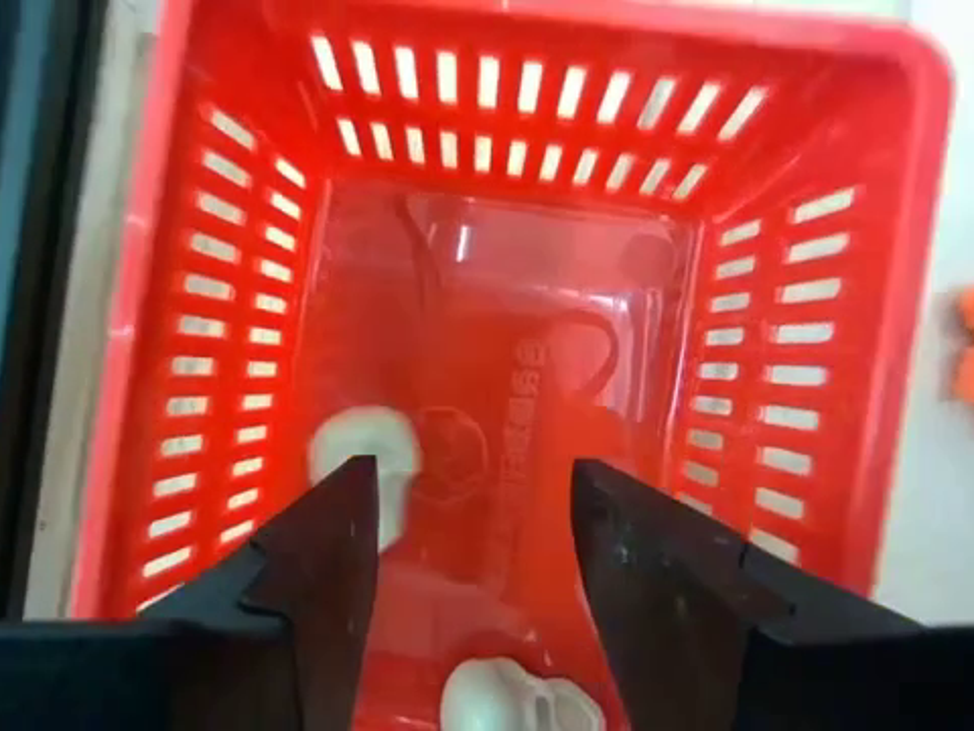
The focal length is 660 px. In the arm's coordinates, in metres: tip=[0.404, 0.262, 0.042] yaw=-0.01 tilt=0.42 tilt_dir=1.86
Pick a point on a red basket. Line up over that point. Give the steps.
Red basket: at (536, 222)
Spot straight below the gripper: (486, 463)
Offset right in the image ≈ 0.011 m
Offset up in the image ≈ 0.054 m
Image right, in the arm's axes = (cos(yaw), sin(yaw)) = (cos(-0.01), sin(-0.01)) = (1.000, -0.010)
Image up, in the arm's axes = (-sin(yaw), cos(yaw)) = (0.010, 1.000)
Move = offset right × image right + offset up × image up = 0.011 × (1.000, -0.010) + 0.054 × (0.010, 1.000) = (0.012, 0.054) m
Goal = tip + move = (0.404, 0.262) + (0.012, 0.054) = (0.416, 0.316) m
Distance to move = √(0.012² + 0.054²) = 0.055 m
Lined up already (within 0.02 m)? 0.055 ≥ 0.02, so no
